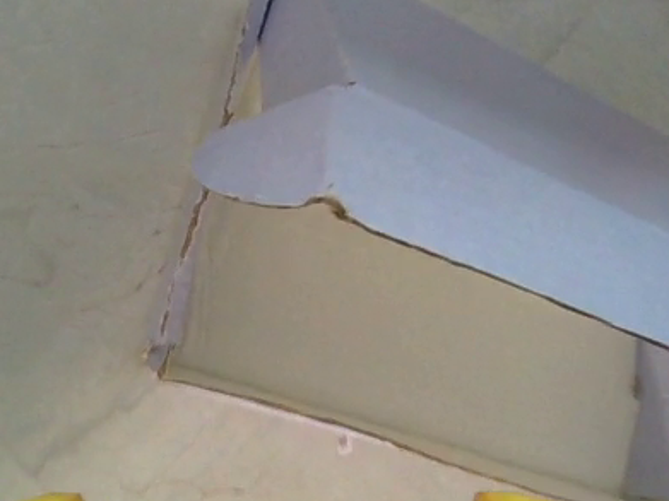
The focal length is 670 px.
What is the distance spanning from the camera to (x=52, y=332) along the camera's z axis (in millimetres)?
181

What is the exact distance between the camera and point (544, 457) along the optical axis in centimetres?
24.9

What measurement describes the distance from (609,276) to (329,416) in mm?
108

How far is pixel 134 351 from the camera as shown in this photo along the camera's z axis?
0.624ft

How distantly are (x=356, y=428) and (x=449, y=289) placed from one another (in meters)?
0.064

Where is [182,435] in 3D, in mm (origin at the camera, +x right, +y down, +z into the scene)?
(-44, 54, 190)

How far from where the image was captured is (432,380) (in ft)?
0.771

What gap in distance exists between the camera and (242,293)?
8.29 inches

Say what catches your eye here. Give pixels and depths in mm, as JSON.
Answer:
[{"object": "paper box", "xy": [507, 204], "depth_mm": 119}]

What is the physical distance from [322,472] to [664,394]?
0.160 m

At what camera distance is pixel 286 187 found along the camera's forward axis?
0.345 feet

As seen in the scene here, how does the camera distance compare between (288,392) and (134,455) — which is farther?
(288,392)

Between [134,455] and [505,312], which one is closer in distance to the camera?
[134,455]

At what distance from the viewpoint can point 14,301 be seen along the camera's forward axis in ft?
0.585

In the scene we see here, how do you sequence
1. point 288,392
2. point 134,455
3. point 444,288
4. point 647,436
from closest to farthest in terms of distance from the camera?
point 134,455 → point 288,392 → point 444,288 → point 647,436

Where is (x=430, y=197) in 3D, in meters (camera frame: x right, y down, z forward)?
(0.015, -0.008, 0.110)

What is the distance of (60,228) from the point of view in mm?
189
